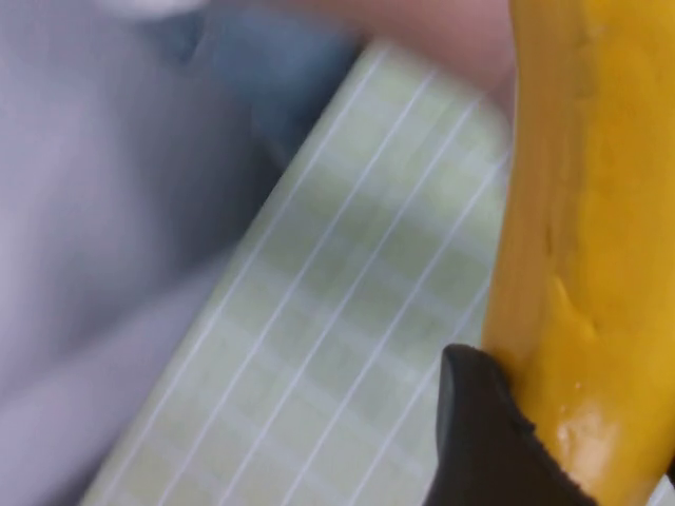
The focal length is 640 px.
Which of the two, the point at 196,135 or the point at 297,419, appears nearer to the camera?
the point at 297,419

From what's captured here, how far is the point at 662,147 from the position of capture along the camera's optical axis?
8.8cm

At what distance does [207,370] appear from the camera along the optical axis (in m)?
0.492

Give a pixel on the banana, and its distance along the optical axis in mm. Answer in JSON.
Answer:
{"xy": [592, 231], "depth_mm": 92}

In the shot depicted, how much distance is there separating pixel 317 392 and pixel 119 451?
169 millimetres

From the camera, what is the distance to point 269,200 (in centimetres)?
49.4

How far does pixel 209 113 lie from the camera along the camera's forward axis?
527 millimetres

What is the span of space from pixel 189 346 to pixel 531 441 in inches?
17.48

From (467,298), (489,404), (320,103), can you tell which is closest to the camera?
(489,404)

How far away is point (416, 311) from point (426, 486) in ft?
0.391

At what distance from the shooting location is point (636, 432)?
9.5 centimetres

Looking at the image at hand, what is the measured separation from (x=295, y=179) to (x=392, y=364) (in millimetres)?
157

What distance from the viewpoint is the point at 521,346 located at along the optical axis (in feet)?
0.331

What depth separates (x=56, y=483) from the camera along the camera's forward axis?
55.7 centimetres

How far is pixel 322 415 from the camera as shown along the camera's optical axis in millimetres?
464

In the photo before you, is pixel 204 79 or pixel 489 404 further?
pixel 204 79

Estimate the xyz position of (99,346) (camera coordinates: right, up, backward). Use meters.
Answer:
(-0.202, -0.068, -0.556)

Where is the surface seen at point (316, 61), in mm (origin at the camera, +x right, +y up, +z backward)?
(-13, 159, -495)
